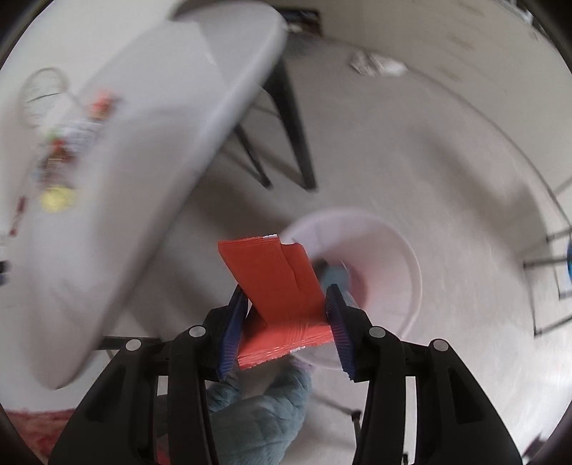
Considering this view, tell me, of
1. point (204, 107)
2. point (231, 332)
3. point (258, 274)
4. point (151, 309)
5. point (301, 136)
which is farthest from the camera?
point (151, 309)

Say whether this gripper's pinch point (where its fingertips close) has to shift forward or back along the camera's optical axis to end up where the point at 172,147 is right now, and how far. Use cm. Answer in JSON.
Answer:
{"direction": "forward", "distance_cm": 2.2}

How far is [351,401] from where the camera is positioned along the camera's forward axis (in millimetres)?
657

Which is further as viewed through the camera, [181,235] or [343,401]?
[181,235]

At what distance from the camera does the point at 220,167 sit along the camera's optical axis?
41.96 inches

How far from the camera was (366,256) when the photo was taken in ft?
1.478

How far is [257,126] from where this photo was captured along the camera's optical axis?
111.3 cm

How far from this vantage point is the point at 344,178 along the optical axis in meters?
0.931

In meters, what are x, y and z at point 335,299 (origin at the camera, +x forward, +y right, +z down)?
(0.093, 0.022, 0.028)

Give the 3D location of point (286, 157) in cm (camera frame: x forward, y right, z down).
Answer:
(101.5, 0.4, -37.6)

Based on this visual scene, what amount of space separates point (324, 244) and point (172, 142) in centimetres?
35.3

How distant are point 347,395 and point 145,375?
89.0 centimetres

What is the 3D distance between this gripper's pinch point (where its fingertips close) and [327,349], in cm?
20.3

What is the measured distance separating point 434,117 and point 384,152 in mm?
515

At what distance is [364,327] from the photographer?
0.075 metres

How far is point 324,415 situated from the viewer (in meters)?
0.653

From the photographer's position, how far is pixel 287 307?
9.8 cm

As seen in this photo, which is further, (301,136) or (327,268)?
(301,136)

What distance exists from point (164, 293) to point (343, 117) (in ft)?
4.192

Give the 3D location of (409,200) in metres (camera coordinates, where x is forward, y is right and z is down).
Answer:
(0.851, 0.542, -0.158)

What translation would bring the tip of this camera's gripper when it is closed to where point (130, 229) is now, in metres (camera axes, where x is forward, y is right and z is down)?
(0.006, -0.116, -0.041)

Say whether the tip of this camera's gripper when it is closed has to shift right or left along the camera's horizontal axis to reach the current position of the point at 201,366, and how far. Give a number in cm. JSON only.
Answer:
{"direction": "left", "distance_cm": 2.7}

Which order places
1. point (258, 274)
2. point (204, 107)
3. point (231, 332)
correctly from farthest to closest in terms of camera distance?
point (204, 107)
point (258, 274)
point (231, 332)

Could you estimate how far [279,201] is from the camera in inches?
37.35

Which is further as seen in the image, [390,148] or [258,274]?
[390,148]

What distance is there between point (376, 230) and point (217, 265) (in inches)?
28.72

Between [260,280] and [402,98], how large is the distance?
1.464m
